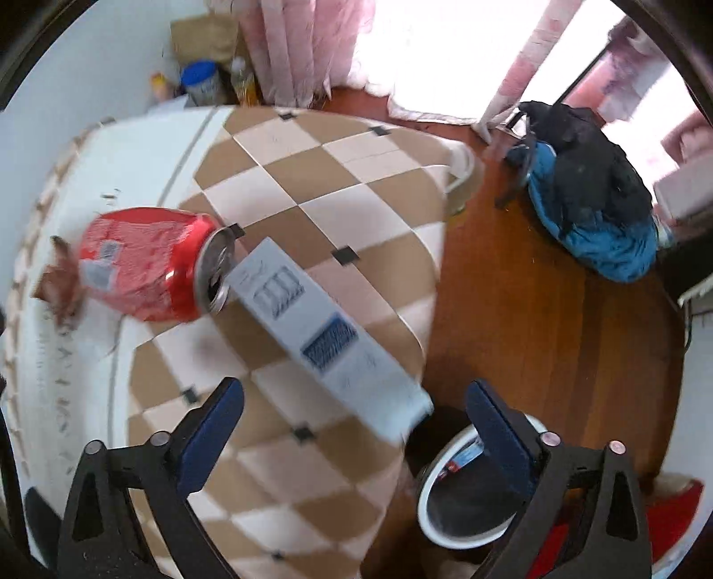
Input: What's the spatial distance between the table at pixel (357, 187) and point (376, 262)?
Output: 59 millimetres.
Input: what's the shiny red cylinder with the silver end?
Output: a drink can
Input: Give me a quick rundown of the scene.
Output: A wrist or hand-held gripper is over a table with a brown and white diamond-patterned top, where a red can and a pale rectangular box are lying. Past the table there's a reddish-brown wooden floor with a dark and blue pile of fabric on it. Pink and white curtains hang by a bright window at the back.
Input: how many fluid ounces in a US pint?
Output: A US pint is 16 US fluid ounces.
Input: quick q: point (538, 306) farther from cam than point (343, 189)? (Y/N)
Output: Y.
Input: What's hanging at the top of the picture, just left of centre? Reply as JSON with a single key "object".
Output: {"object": "pink curtain"}
